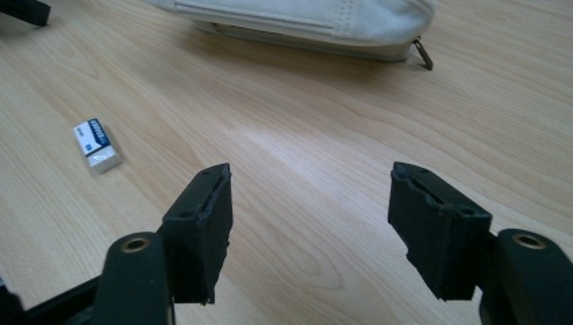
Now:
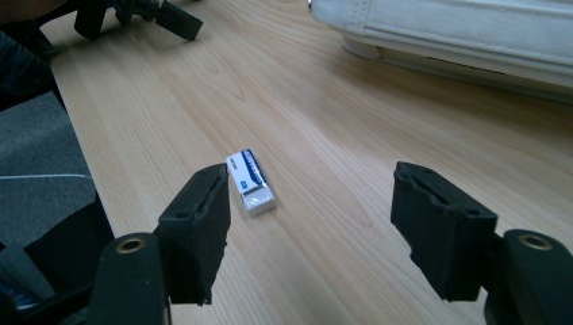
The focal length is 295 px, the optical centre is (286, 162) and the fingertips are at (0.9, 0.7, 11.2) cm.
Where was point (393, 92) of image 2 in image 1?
[230, 60]
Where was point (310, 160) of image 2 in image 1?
[154, 122]
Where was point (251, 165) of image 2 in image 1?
[97, 131]
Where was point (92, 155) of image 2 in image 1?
out of view
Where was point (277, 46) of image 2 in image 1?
[133, 27]
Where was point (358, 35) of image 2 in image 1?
[173, 11]
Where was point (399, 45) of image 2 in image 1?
[205, 17]
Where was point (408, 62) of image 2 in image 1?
[237, 33]
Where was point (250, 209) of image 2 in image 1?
[93, 165]
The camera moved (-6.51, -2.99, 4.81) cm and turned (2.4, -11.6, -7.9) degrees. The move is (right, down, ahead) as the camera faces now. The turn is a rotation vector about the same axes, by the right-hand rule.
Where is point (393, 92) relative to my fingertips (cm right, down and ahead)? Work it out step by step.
Match in image 1: (230, 60)
Lens distortion: small
Without the rotation = (230, 60) rotated by (-2.4, 11.6, 7.9) degrees = (304, 72)
Parallax in x = 304 - 393 = -89 px
Pixels from centre = 304 - 286 = 18 px
Depth = (focal length × move right - pixels from centre × move ahead) / parallax = (295 × (-6.51) - 18 × 4.81) / (-89) = (-1920.45 - 86.58) / (-89) = -2007.03 / (-89) = 22.6 cm
Right of the camera = (x - centre x) × depth / focal length = (393 - 286) × 22.6 / 295 = 8.2 cm
Down from the camera = (y - centre y) × depth / focal length = (92 - 162) × 22.6 / 295 = -5.4 cm
Offset = (right, down, depth) - fingertips = (8.2, -5.4, 22.6) - (0.9, 0.7, 11.2) = (7.3, -6.1, 11.4) cm
Is that point where the fingertips would close? no
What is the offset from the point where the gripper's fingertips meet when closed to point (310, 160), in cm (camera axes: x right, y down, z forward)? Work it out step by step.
Match in image 1: (154, 122)
Lens distortion: small
Without the rotation = (154, 122) rotated by (-2.4, 11.6, 7.9) degrees = (226, 124)
Parallax in x = 226 - 310 = -84 px
Pixels from centre = 226 - 286 = -60 px
Depth = (focal length × move right - pixels from centre × move ahead) / parallax = (295 × (-6.51) - (-60) × 4.81) / (-84) = (-1920.45 - (-288.6)) / (-84) = -1631.85 / (-84) = 19.4 cm
Right of the camera = (x - centre x) × depth / focal length = (310 - 286) × 19.4 / 295 = 1.6 cm
Down from the camera = (y - centre y) × depth / focal length = (160 - 162) × 19.4 / 295 = -0.1 cm
Offset = (right, down, depth) - fingertips = (1.6, -0.1, 19.4) - (0.9, 0.7, 11.2) = (0.7, -0.8, 8.2) cm
Is that point where the fingertips would close? no
